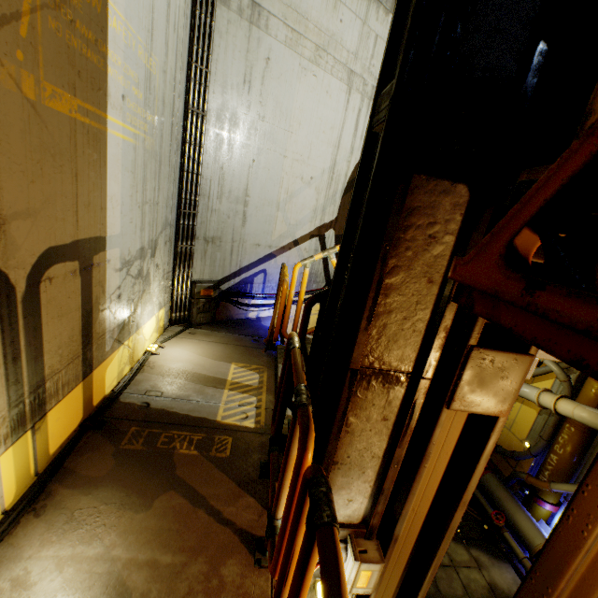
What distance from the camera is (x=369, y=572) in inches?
86.7

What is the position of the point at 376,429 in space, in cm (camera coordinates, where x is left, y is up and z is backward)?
(-54, -91, -210)

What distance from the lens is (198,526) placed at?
88.2 inches

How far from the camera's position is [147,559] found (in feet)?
6.52

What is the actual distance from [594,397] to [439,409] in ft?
33.6

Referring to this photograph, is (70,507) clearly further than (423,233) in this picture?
Yes

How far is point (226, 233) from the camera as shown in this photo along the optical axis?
544cm

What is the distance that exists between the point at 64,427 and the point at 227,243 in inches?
144

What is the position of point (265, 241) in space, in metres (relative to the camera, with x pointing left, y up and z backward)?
(0.67, 1.16, -6.03)

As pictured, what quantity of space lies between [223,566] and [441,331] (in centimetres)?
214

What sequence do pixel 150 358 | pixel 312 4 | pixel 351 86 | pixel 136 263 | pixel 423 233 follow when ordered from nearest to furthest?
pixel 423 233, pixel 136 263, pixel 150 358, pixel 312 4, pixel 351 86

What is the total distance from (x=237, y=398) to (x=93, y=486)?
1.64 m

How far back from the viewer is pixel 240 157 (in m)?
5.13

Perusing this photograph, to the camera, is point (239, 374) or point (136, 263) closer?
point (136, 263)

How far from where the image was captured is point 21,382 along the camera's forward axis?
206 centimetres

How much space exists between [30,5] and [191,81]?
9.58 ft

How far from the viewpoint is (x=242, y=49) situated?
181 inches

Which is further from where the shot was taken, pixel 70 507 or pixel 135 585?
pixel 70 507

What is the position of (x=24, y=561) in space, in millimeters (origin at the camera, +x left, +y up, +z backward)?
(1704, -1629, -1858)

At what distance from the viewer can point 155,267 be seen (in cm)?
423

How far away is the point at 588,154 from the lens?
31.0 inches

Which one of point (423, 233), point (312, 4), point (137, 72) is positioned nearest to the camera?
point (423, 233)

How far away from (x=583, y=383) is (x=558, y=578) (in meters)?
9.49
